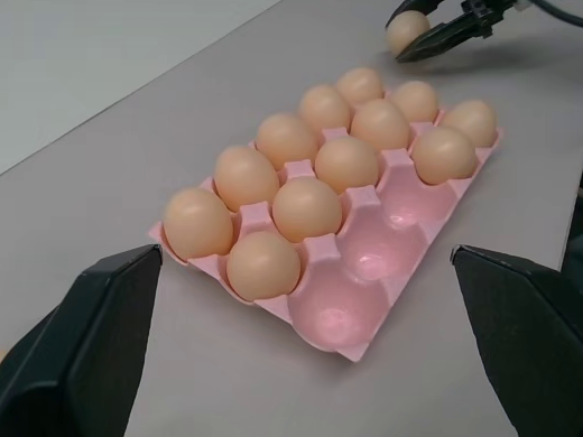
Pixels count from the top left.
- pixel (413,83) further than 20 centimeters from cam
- yes
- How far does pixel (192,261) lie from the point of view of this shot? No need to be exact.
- Its depth is about 23 centimeters.
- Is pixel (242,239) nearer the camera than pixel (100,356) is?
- no
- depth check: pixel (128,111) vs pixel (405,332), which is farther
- Pixel (128,111) is deeper.
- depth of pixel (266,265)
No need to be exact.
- 21 centimeters, roughly.
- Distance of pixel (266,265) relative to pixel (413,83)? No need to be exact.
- My estimate is 20 centimeters.
